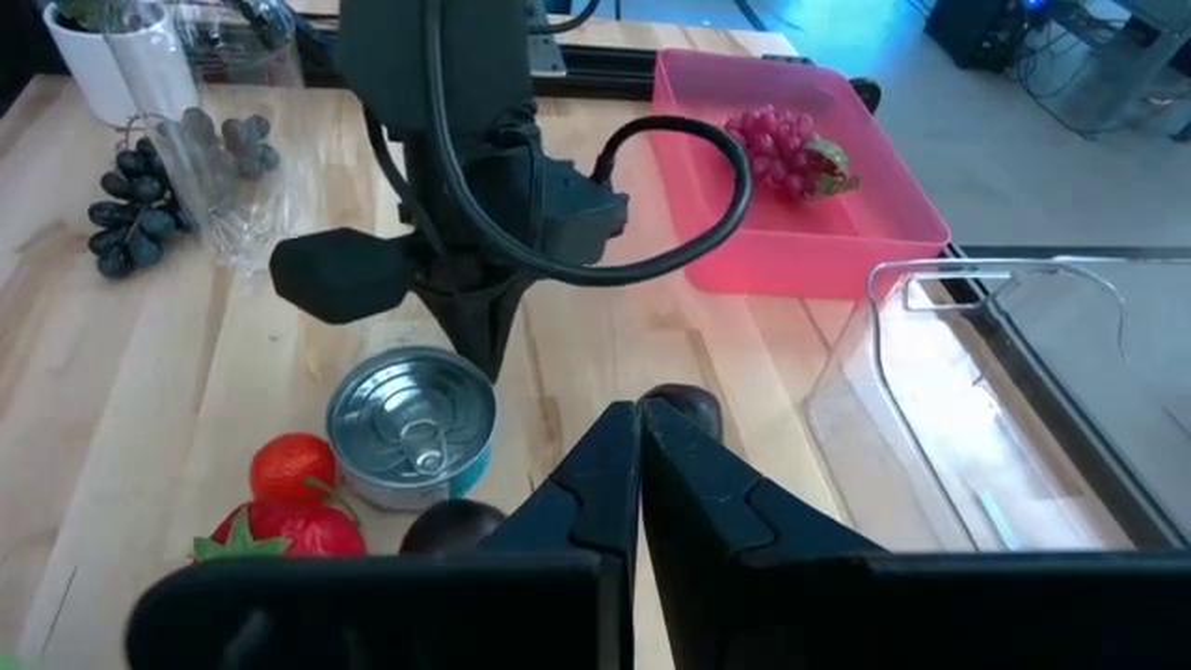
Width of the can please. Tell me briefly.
The can is roughly 3.2 in across.

